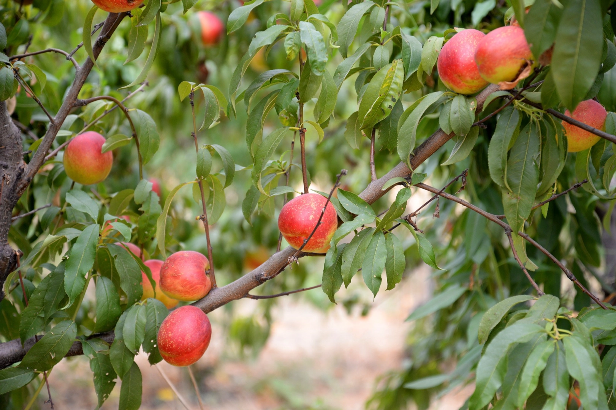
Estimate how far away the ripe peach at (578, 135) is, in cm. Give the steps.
Endpoints: (583, 100), (583, 150)
Actual size ≈ 4.9 cm
Apparent size = 150 − 100 = 50 px
Focal length ≈ 1990 px
Depth = focal length × actual size / apparent size = 1990 × 4.9 / 50 = 195.0 cm
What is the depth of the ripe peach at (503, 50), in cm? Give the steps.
Endpoints: (508, 25), (508, 82)
Actual size ≈ 5.3 cm
Apparent size = 82 − 25 = 57 px
Depth = focal length × actual size / apparent size = 1990 × 5.3 / 57 = 185.0 cm
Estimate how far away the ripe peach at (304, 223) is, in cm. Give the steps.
Endpoints: (277, 223), (337, 223)
Actual size ≈ 5.9 cm
Apparent size = 337 − 277 = 60 px
Depth = focal length × actual size / apparent size = 1990 × 5.9 / 60 = 195.7 cm
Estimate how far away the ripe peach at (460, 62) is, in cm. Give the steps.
Endpoints: (465, 29), (465, 94)
Actual size ≈ 6.4 cm
Apparent size = 94 − 29 = 65 px
Depth = focal length × actual size / apparent size = 1990 × 6.4 / 65 = 195.9 cm
